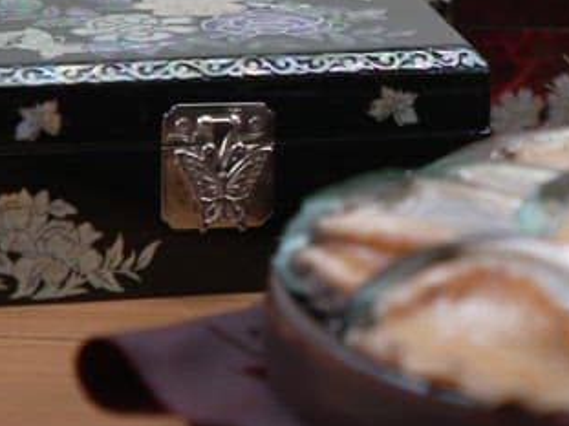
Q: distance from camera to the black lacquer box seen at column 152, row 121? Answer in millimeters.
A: That's 1197 millimeters.
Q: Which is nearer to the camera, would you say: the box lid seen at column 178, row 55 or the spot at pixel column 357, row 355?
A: It looks like the spot at pixel column 357, row 355 is nearer.
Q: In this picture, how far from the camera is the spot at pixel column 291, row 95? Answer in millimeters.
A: 1208 millimeters from the camera.
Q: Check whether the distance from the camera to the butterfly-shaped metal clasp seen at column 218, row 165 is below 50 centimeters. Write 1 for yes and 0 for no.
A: 0
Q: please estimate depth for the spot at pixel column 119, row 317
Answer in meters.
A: The depth is 1.184 meters.
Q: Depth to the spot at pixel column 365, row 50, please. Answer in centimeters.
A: About 122.5 centimeters.
